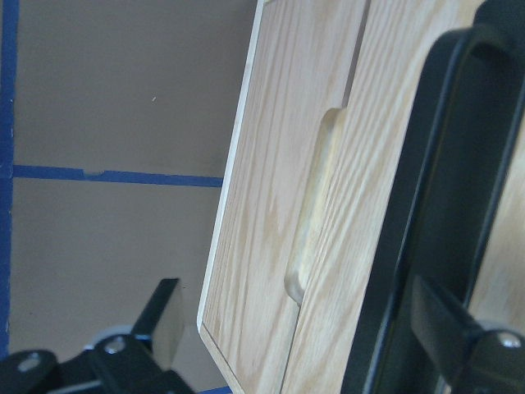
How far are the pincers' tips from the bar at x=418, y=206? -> Around 6 centimeters.
